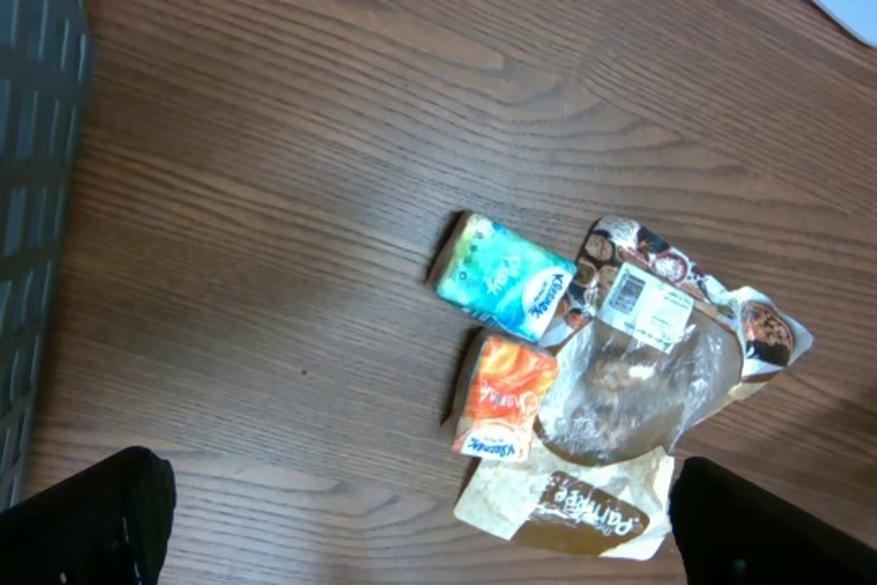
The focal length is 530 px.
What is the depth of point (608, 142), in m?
0.334
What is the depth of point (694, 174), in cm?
34.9
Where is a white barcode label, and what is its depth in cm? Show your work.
Location: (648, 307)
Opposite edges: (611, 290), (684, 329)
Size in the image = √((684 − 611)² + (329 − 290)²) = 83 px
Actual size ≈ 4.9 cm
Depth = focal length × actual size ÷ size in the image = 530 × 4.9 ÷ 83 = 31.3 cm
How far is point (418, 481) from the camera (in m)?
0.353
